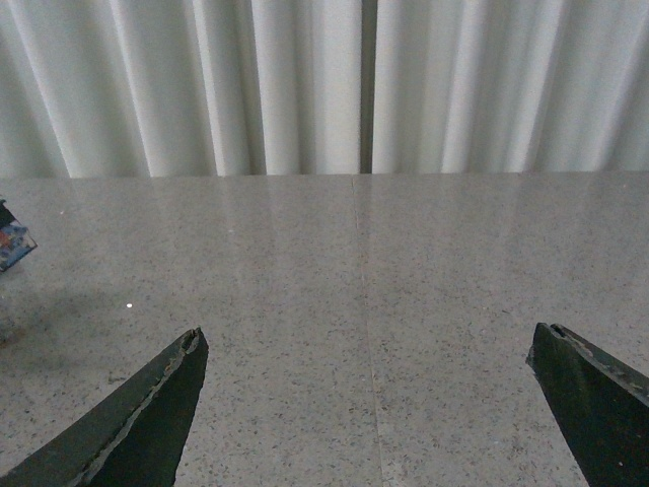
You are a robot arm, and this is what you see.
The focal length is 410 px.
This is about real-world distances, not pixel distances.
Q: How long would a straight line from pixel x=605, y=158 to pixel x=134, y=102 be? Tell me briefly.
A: Close to 77.5 cm.
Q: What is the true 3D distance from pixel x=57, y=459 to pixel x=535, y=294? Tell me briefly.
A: roughly 39.9 cm
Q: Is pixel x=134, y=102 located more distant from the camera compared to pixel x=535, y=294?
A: yes
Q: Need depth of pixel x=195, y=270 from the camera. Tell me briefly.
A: It's 42.0 cm away.
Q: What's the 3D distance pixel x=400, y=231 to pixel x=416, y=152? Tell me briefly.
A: They're about 24.8 cm apart.
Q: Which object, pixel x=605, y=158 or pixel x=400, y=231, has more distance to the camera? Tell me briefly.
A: Looks like pixel x=605, y=158.
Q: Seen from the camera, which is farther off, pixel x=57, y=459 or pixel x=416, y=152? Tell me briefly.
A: Pixel x=416, y=152.
